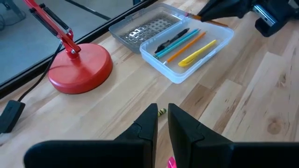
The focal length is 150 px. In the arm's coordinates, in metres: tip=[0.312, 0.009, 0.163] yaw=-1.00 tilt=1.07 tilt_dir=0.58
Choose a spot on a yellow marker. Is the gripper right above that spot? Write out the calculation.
Yellow marker: pixel (198, 52)
Going straight down, the gripper lands at: (159, 167)
Offset right in the image ≈ 0.107 m
Offset up in the image ≈ 0.250 m
Image right, in the arm's axes = (cos(yaw), sin(yaw)) = (cos(-1.00), sin(-1.00)) = (0.540, -0.841)
Image up, in the arm's axes = (-sin(yaw), cos(yaw)) = (0.841, 0.540)
Move = offset right · image right + offset up · image up = 0.107 · (0.540, -0.841) + 0.250 · (0.841, 0.540) = (0.268, 0.045) m
Target = tip + move = (0.312, 0.009) + (0.268, 0.045) = (0.580, 0.054) m
Distance to move = √(0.268² + 0.045²) = 0.272 m
Lined up (within 0.02 m)? 0.272 ≥ 0.02, so no
